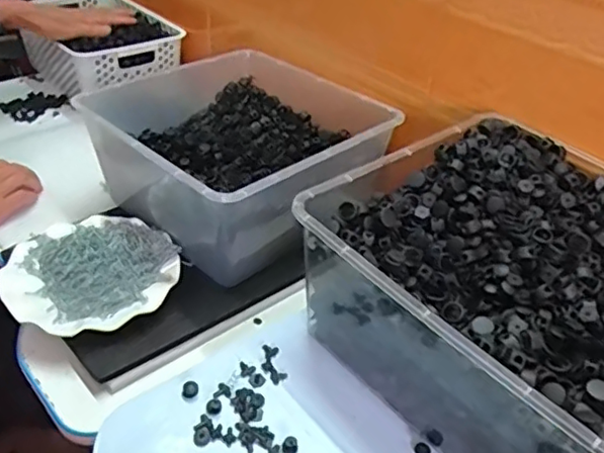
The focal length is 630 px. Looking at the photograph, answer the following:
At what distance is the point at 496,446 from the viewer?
430 millimetres

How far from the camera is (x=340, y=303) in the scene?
58.5 cm

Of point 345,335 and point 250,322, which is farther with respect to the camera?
point 250,322

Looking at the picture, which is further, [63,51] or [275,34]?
[275,34]

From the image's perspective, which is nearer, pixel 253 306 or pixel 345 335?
pixel 345 335

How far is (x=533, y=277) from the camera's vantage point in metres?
0.505

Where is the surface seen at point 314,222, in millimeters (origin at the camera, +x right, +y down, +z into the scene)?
(9, -3, 482)

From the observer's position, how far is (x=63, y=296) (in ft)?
2.152

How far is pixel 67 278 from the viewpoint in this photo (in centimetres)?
66.5

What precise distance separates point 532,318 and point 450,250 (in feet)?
0.300

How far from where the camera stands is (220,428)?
49.0cm

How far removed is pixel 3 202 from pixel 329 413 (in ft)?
1.653

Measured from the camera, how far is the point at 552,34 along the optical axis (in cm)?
59.5

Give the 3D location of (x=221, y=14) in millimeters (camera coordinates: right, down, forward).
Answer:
(-145, -379, 1115)

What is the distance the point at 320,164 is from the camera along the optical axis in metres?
0.677

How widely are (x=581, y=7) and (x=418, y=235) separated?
0.251 m

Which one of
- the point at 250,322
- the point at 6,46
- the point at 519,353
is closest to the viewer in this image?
the point at 519,353

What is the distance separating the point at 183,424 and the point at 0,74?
90.8 cm

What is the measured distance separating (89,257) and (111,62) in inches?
17.30

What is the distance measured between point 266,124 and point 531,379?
0.564 metres

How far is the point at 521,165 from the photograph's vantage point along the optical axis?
0.594 meters

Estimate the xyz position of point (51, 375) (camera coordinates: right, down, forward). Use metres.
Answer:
(-0.243, 0.145, 0.602)

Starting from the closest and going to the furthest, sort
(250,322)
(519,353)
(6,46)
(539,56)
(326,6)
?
(519,353) < (539,56) < (250,322) < (326,6) < (6,46)
